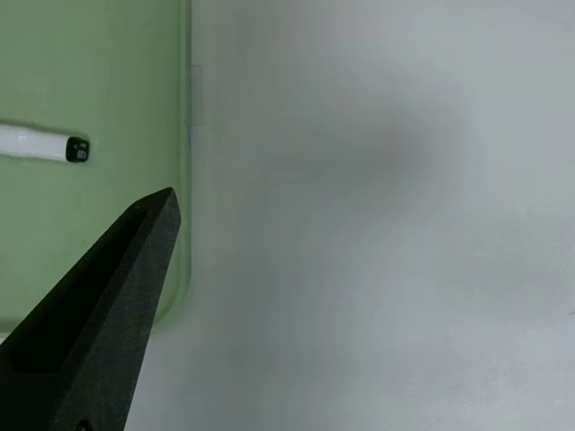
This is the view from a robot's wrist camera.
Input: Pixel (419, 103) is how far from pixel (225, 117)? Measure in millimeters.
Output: Around 98 millimeters.
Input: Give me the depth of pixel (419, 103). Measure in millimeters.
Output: Around 269 millimeters.
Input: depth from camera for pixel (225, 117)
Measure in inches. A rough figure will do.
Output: Around 11 inches.
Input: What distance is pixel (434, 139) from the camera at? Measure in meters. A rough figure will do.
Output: Around 0.27 meters.
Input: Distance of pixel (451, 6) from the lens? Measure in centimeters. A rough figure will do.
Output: Around 27 centimeters.
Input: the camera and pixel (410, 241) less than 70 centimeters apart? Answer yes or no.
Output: Yes.
